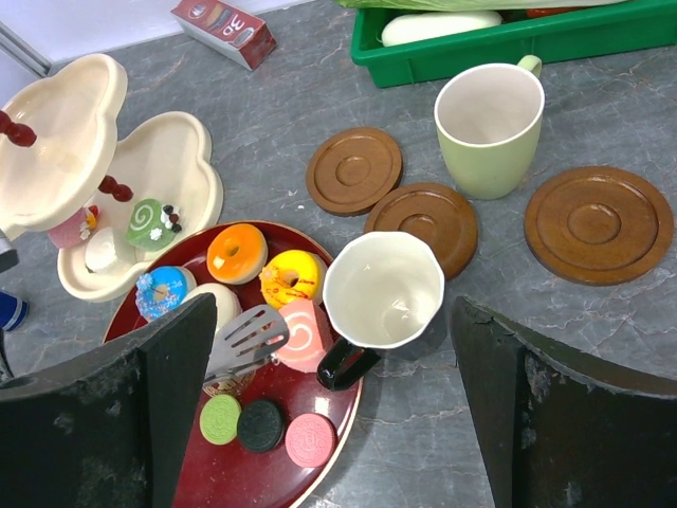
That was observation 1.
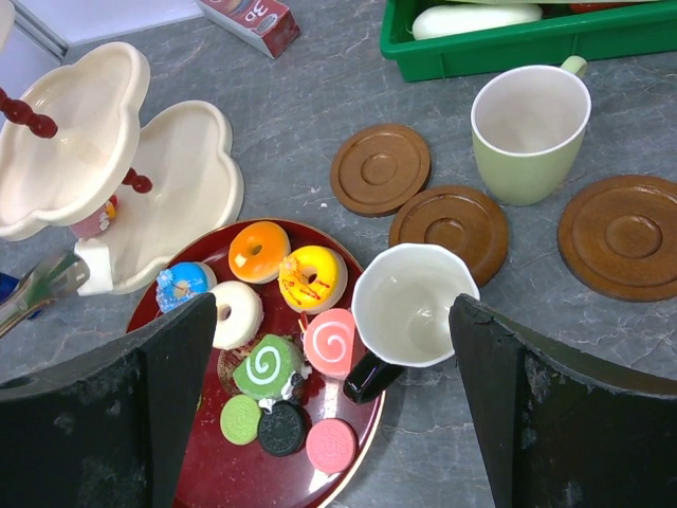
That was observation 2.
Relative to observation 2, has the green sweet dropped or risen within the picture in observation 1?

Risen.

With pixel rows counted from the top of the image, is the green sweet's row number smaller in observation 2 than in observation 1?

No.

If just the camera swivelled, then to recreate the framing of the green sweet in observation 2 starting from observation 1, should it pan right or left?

Left.

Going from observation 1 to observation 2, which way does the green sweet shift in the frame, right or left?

Right.

